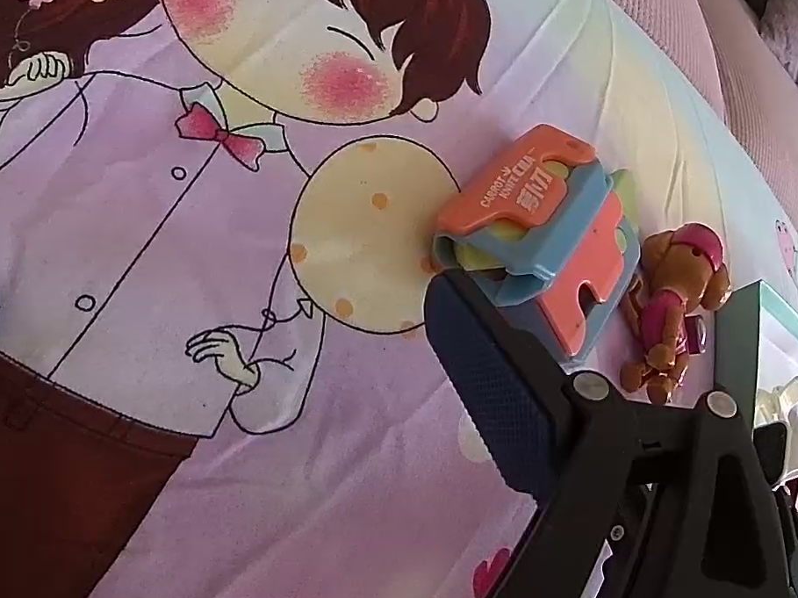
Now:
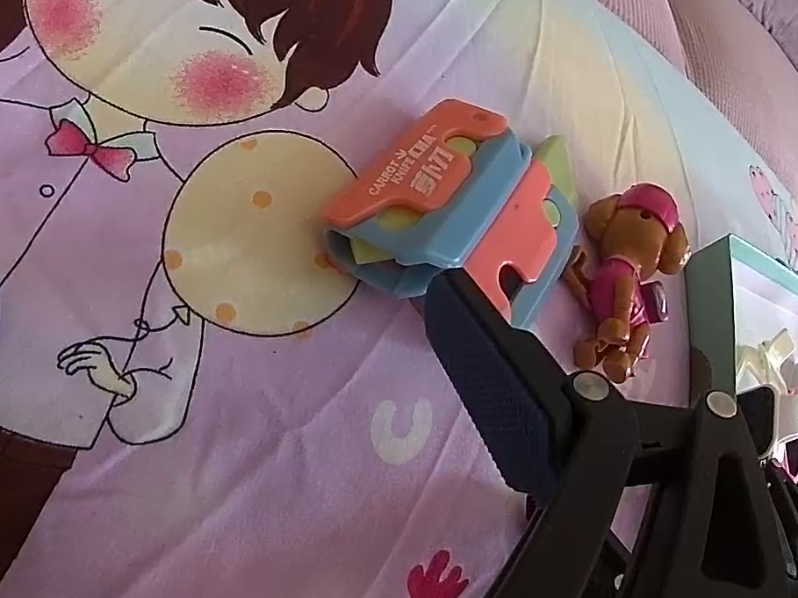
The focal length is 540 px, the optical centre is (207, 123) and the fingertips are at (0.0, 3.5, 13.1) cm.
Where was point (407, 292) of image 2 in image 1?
[505, 301]
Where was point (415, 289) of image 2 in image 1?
[512, 298]
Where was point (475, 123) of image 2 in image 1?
[568, 149]
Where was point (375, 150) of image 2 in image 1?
[477, 166]
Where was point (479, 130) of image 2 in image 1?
[572, 156]
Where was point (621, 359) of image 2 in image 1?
[663, 383]
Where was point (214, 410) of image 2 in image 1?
[329, 402]
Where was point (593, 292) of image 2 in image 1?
[643, 320]
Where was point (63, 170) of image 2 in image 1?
[195, 154]
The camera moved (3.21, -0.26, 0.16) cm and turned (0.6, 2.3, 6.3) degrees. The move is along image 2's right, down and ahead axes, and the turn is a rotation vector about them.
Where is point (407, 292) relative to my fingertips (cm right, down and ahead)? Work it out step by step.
In image 1: (505, 301)
Lens distortion: too large to triangulate
Depth ≈ 13.4 cm
Right of the camera ≈ 5.4 cm
Down from the camera ≈ 4.6 cm
From the fingertips = (right, down, depth) - fingertips = (5.4, 4.6, 13.4) - (0.0, 3.5, 13.1) = (5.4, 1.1, 0.3) cm
If I closed now, would that point be between the fingertips? no
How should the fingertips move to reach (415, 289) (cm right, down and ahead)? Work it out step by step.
In image 1: (512, 298)
Lens distortion: too large to triangulate
Depth ≈ 13.3 cm
Right of the camera ≈ 5.6 cm
Down from the camera ≈ 4.5 cm
From the fingertips = (right, down, depth) - fingertips = (5.6, 4.5, 13.3) - (0.0, 3.5, 13.1) = (5.6, 1.0, 0.2) cm
If I closed now, would that point be between the fingertips? no
